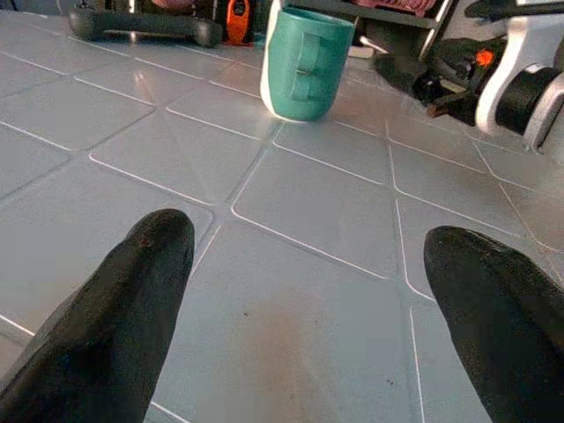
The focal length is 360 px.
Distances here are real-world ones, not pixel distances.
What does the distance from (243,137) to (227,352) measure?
199mm

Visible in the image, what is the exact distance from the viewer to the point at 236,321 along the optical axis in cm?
15.2

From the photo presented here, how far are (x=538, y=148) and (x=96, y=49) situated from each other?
0.459m

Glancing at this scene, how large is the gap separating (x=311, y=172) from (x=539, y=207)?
0.213m

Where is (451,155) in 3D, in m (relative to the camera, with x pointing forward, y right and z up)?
(0.372, 0.175, 0.060)

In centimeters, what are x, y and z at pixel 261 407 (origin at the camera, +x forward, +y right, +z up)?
(12.5, -0.8, -6.8)

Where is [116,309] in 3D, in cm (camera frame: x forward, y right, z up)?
(6.1, -2.9, -1.7)

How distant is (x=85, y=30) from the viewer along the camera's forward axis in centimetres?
42.9

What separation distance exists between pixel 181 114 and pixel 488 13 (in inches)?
9.75

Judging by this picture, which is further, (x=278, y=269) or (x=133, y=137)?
(x=133, y=137)

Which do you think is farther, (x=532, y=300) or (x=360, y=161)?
(x=360, y=161)

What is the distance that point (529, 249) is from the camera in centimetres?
25.3

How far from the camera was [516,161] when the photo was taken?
0.402m

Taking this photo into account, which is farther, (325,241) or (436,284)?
(325,241)

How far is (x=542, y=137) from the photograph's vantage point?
0.233 m

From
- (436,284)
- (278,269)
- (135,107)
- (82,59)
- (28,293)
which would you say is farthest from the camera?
(82,59)

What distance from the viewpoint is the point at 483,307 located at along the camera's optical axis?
7.5 centimetres

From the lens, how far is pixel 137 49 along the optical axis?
44.9 cm

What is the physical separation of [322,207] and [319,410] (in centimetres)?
13.4

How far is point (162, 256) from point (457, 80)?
27.9 cm

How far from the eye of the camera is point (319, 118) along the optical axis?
0.372 metres

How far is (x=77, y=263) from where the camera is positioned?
15.9cm

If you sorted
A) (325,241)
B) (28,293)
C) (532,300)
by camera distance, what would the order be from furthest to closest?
1. (325,241)
2. (28,293)
3. (532,300)
